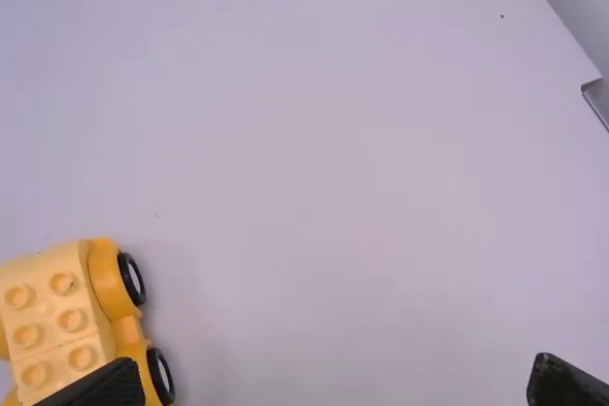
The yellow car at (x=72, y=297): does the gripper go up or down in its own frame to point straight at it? You'd move down.
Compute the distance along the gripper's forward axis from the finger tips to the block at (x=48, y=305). It's 0.060 meters.
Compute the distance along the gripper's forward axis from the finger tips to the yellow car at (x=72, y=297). It's 0.064 meters.
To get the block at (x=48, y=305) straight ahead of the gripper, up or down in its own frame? The gripper should go down.
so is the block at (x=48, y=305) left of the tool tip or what Yes
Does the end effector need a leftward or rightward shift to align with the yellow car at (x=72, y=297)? I'm going with left.
